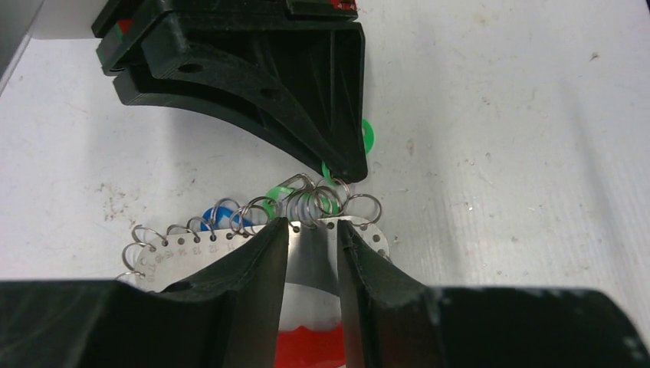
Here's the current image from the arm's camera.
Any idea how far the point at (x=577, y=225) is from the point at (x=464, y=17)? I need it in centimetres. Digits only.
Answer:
14
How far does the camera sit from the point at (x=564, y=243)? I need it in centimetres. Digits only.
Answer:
19
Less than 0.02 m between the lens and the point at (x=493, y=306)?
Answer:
No.
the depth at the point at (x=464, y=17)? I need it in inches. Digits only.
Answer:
8
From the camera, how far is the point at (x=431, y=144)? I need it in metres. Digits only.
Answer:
0.20
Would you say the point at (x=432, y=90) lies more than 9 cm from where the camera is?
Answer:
Yes.
